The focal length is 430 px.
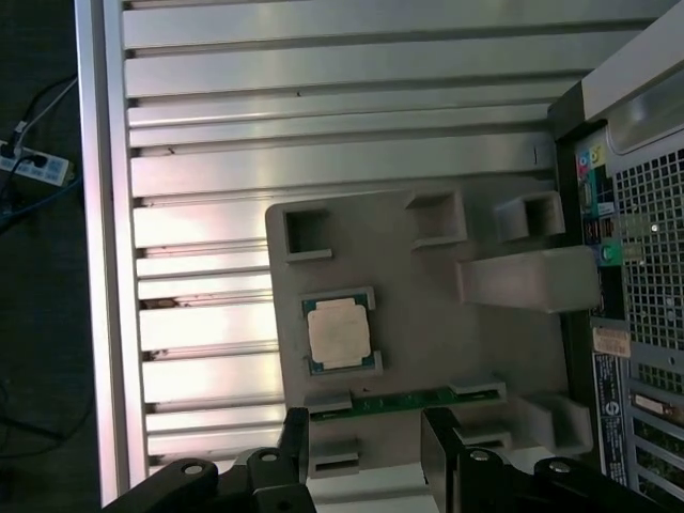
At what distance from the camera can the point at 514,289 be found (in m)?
0.220

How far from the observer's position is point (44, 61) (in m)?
1.149

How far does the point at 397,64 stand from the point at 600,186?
0.582 feet

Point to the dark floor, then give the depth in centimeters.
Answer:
(43,320), 111.3 centimeters

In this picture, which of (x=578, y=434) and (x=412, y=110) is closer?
(x=578, y=434)

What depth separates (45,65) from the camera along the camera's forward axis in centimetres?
114.9

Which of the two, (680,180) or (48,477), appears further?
(48,477)

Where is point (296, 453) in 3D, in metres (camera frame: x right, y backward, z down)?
(-0.012, -0.120, 0.054)

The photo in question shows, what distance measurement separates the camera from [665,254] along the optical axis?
0.241 m

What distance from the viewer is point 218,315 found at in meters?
0.325

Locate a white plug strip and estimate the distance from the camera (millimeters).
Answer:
(33, 166), 1105 millimeters

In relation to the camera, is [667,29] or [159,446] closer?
[667,29]

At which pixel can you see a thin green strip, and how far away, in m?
(416, 399), 0.311 m

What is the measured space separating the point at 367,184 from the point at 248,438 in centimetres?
21.7

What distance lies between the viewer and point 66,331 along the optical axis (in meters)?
1.113

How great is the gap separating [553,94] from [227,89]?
0.261 meters

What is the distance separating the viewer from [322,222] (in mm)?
323

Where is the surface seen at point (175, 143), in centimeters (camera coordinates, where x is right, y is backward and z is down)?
(-12.9, -33.1, -9.4)

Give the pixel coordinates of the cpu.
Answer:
[339,333]

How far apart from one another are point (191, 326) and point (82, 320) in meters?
0.979

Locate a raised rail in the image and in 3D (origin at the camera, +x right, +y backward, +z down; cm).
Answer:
(102, 267), at (-18.3, -32.3, 0.4)

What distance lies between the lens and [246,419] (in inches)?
12.72
